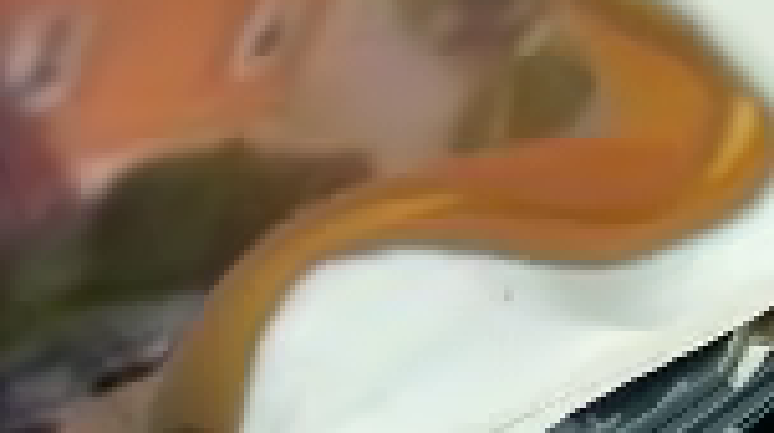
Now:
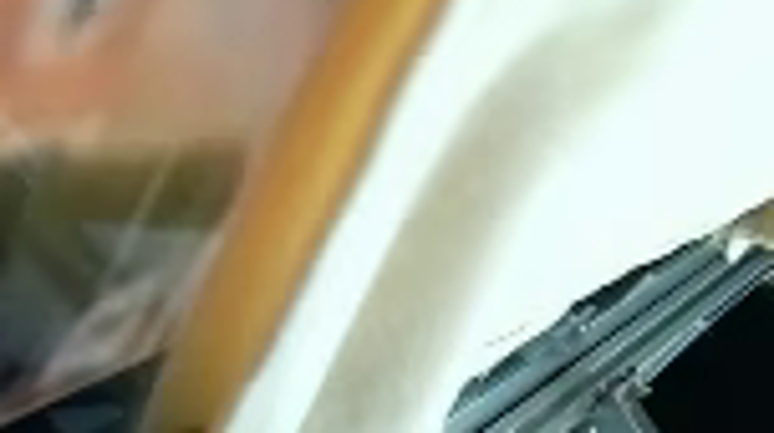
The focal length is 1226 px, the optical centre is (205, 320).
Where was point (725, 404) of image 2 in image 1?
out of view
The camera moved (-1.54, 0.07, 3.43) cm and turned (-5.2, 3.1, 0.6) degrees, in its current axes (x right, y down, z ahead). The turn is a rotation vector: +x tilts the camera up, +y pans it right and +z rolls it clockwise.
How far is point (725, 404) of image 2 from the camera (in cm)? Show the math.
Match in image 1: out of view, so can't triangulate
Depth by eye ≈ 65.9 cm
